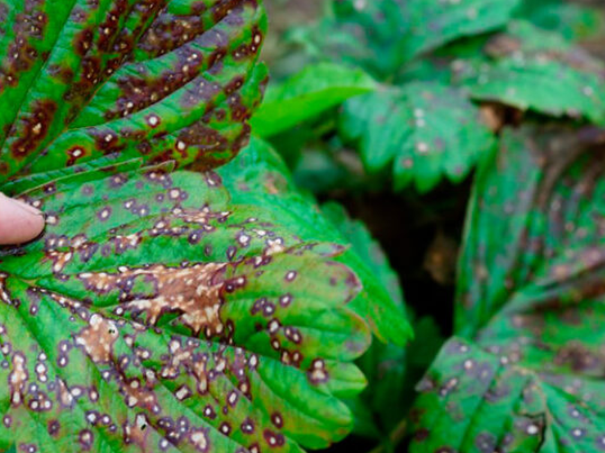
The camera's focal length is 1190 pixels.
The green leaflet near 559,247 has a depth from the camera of 321 millimeters.
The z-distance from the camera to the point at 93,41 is 234 millimeters.
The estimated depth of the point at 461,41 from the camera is 362 millimeters.
